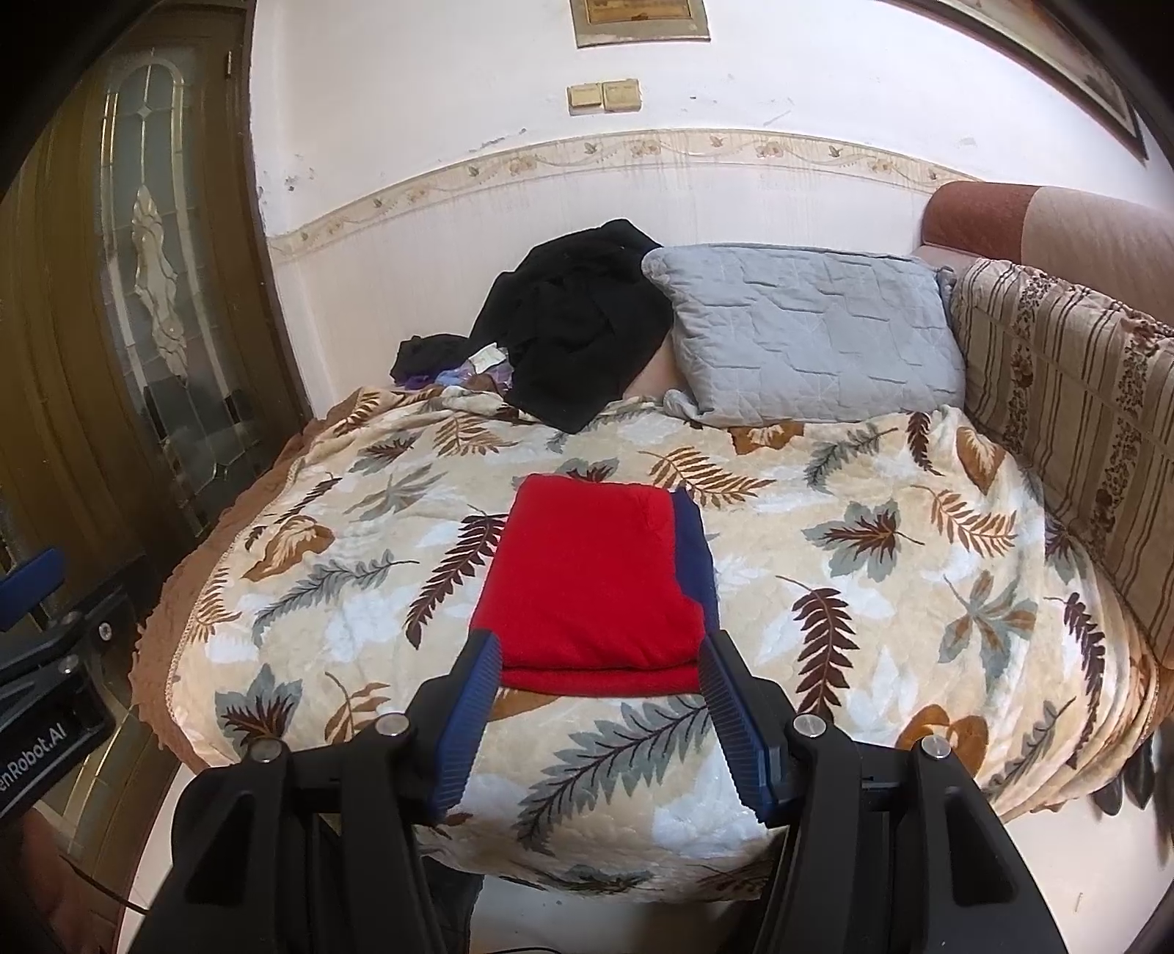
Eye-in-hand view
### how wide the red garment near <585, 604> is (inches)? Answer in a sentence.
Side to side, the width of the red garment near <585, 604> is about 6.7 in.

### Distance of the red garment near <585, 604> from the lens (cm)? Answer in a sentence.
From the lens, the red garment near <585, 604> is about 35.2 cm away.

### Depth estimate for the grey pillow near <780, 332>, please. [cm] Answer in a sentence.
The camera is separated from the grey pillow near <780, 332> by 65.9 cm.

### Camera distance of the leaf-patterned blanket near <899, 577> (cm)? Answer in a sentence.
From the lens, the leaf-patterned blanket near <899, 577> is about 39.4 cm away.

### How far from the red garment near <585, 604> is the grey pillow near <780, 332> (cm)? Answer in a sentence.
The Euclidean distance from the grey pillow near <780, 332> to the red garment near <585, 604> measures 57.6 cm.

